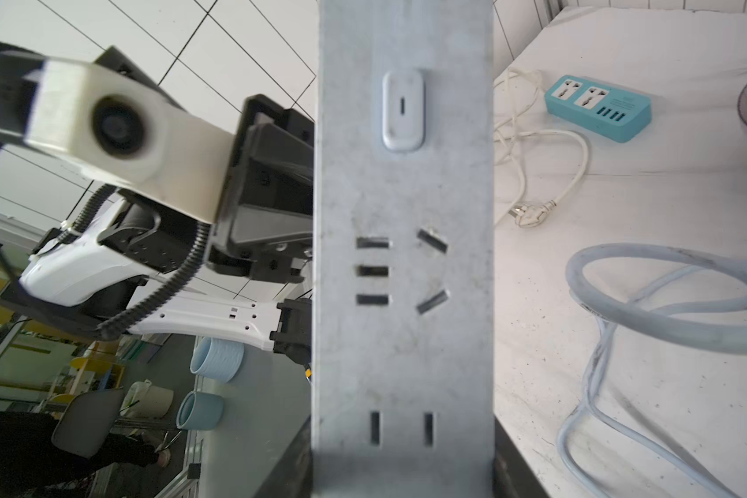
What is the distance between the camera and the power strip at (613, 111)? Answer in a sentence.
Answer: The camera is separated from the power strip at (613, 111) by 41.2cm.
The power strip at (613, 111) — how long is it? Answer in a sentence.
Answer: End to end, the power strip at (613, 111) spans about 15.8cm.
